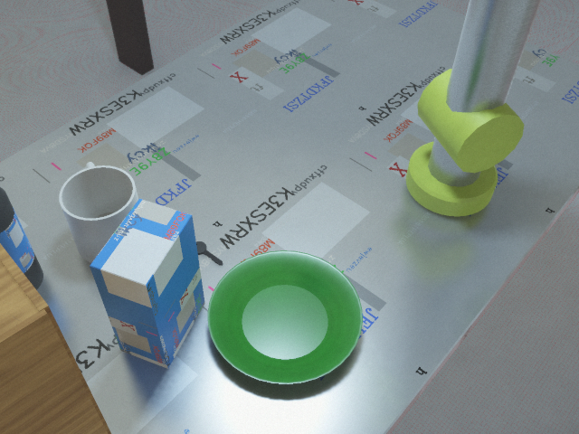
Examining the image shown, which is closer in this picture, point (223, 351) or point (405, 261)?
point (223, 351)

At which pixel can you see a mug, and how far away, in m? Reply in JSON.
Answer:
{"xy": [96, 202], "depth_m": 0.812}

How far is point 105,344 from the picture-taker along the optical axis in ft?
2.34

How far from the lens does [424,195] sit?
84.0 centimetres

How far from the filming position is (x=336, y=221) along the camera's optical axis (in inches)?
33.03

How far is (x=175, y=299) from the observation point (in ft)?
2.15

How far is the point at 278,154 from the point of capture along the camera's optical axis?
920 millimetres

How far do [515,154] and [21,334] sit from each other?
779mm

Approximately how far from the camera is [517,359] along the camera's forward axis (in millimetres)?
1474

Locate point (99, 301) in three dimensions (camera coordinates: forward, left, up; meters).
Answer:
(0.750, 0.226, -0.100)

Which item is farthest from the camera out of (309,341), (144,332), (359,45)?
(359,45)

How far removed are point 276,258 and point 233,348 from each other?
0.425 ft

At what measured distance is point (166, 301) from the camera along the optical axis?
0.63 meters

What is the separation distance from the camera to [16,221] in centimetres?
69.0

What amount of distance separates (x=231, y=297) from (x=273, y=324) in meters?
0.06

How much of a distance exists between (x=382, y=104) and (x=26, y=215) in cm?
54.9

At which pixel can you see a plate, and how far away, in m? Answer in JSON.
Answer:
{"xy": [285, 316], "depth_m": 0.737}

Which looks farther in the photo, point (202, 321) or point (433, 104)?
point (433, 104)

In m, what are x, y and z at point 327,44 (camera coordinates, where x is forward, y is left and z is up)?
(1.101, -0.065, 0.300)
